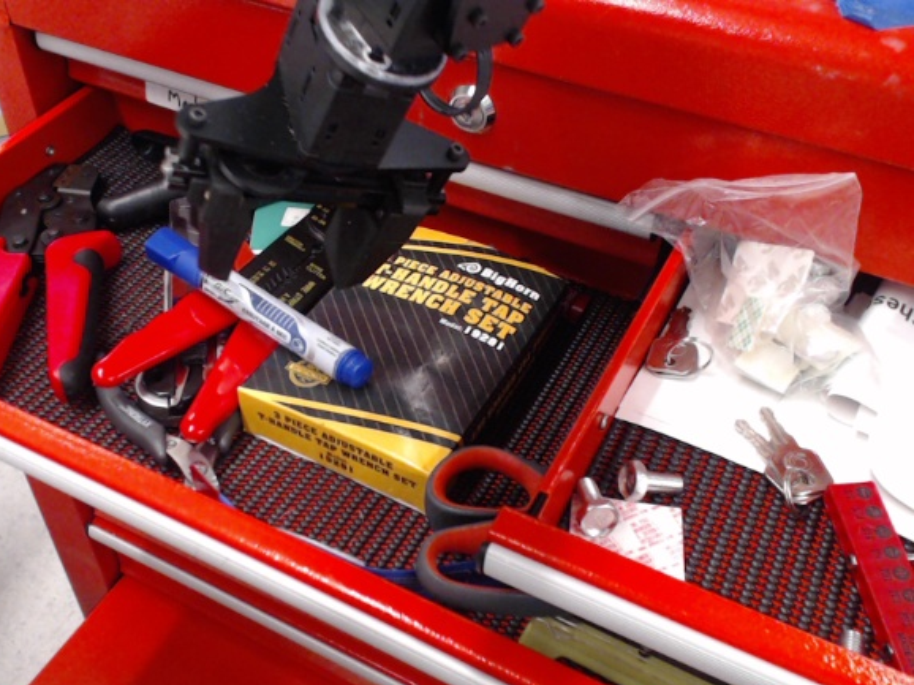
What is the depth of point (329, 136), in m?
0.299
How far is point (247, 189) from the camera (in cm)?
32.1
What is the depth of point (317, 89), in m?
0.289
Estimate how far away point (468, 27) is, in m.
0.263
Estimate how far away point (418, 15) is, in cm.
25.7
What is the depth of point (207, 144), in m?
0.296
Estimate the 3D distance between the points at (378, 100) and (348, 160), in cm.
2.7
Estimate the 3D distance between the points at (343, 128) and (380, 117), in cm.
1.2
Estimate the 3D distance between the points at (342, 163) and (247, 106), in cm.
3.5
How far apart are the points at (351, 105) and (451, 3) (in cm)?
5.0
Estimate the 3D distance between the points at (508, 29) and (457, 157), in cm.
6.2
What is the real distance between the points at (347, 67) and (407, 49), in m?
0.018
